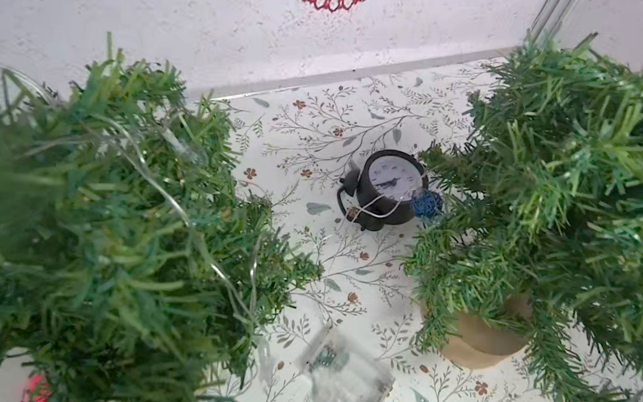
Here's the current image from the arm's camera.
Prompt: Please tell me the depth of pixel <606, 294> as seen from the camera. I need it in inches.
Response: 7.4 inches

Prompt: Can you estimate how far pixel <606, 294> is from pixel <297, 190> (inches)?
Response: 14.0 inches

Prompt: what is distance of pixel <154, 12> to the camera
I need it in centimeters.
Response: 50.2 centimeters

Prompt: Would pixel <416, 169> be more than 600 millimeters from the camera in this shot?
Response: no

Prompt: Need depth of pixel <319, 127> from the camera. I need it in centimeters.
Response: 55.0 centimeters

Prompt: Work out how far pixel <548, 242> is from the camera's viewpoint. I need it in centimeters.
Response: 22.0 centimeters

